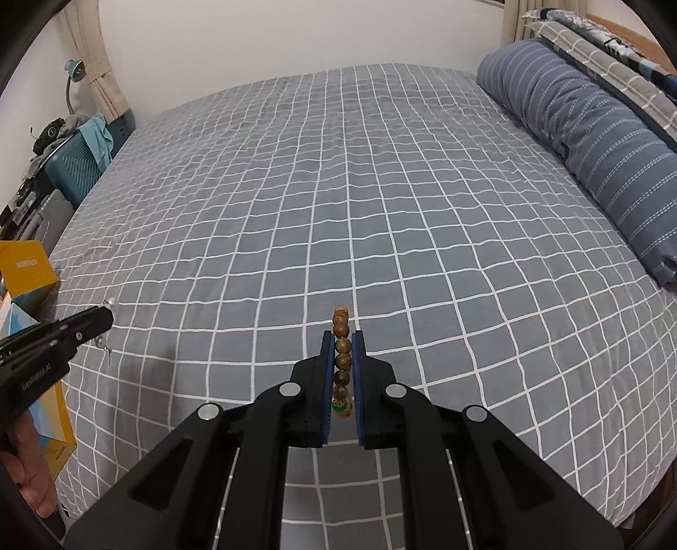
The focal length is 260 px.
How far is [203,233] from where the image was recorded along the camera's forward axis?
34.5 cm

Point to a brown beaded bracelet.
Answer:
[342, 356]

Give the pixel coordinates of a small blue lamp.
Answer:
(75,72)

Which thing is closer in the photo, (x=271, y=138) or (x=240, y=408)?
(x=240, y=408)

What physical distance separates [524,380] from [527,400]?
0.064ft

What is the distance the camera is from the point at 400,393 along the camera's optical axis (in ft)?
0.25

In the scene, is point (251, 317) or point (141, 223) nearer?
point (251, 317)

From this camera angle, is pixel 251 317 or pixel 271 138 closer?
pixel 251 317

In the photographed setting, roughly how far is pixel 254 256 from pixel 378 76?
2.496ft

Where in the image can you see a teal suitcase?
[70,174]

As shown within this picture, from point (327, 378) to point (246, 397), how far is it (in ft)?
0.51

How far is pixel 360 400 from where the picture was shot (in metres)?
0.08

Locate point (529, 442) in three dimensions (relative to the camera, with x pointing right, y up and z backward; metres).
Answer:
(0.163, -0.148, -0.152)

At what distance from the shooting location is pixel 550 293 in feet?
0.77

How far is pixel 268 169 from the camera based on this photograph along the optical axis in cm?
44.7

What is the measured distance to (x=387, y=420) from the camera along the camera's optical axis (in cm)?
7.0

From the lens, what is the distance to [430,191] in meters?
0.37

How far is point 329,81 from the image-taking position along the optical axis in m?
0.69

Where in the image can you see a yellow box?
[26,271]

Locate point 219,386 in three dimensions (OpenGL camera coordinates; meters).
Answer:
(-0.117, -0.104, -0.208)

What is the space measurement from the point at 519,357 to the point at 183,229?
0.48 m
